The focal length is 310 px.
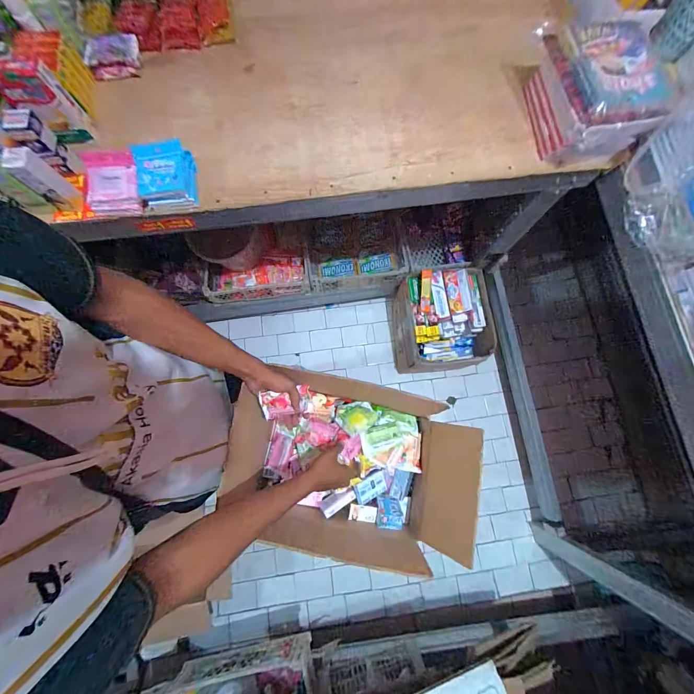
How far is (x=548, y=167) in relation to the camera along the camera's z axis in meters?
0.698

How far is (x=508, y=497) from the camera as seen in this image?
129.0cm

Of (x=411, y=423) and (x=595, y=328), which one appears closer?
(x=411, y=423)

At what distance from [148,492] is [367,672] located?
97.0cm

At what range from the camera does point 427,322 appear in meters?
1.136

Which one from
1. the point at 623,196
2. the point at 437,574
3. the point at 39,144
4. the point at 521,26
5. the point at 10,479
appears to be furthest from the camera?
the point at 437,574

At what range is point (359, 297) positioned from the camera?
136.8 centimetres

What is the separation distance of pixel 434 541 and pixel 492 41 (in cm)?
118.4

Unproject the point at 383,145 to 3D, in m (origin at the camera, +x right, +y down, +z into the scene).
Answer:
(0.083, -0.452, 0.692)

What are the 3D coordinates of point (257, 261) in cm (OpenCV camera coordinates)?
(-36.6, -35.1, 125.9)

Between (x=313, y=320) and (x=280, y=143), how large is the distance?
2.659ft

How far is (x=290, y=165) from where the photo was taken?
68.1 cm

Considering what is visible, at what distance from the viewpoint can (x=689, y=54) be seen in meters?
0.765

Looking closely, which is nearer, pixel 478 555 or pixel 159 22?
pixel 159 22

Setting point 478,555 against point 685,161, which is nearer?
point 685,161

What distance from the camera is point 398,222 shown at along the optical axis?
4.318 feet

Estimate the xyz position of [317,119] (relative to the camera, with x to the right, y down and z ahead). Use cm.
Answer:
(-6.6, -51.8, 70.2)

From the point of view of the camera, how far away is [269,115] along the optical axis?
709 millimetres

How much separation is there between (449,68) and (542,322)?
1.106 m

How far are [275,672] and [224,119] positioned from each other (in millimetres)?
1432

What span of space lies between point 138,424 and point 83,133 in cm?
69.2

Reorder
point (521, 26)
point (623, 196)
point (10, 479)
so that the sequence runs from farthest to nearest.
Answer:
point (521, 26) > point (623, 196) > point (10, 479)

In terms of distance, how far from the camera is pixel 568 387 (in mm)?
1382
